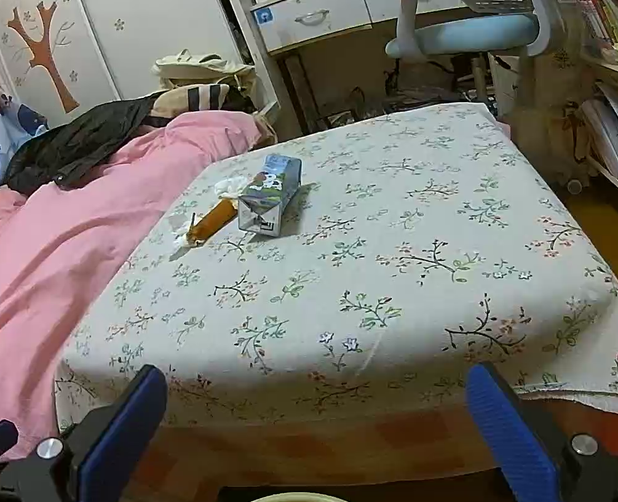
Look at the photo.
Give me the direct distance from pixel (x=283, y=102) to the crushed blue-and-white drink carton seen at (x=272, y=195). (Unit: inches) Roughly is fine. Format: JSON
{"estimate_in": 47}
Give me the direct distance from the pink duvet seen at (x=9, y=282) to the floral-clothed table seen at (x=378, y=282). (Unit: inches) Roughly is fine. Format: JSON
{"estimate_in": 19}
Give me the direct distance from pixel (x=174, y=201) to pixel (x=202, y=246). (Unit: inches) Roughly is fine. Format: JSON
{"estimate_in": 8}
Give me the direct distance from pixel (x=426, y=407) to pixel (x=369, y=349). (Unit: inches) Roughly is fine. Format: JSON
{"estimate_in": 3}
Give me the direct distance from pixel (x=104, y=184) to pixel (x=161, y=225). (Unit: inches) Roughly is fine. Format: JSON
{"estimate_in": 11}
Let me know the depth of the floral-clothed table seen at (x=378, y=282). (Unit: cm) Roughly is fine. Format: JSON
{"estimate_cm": 27}
